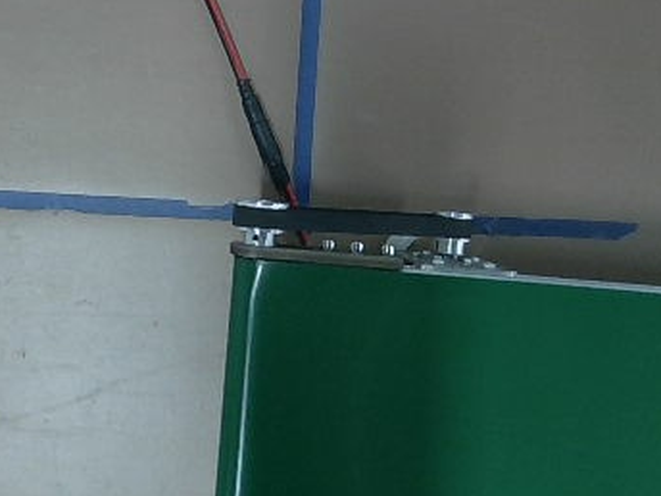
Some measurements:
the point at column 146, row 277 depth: 0.494 metres
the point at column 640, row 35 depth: 0.510 metres
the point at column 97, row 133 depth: 0.481 metres
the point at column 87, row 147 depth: 0.482 metres
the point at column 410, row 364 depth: 0.436 metres
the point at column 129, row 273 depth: 0.493 metres
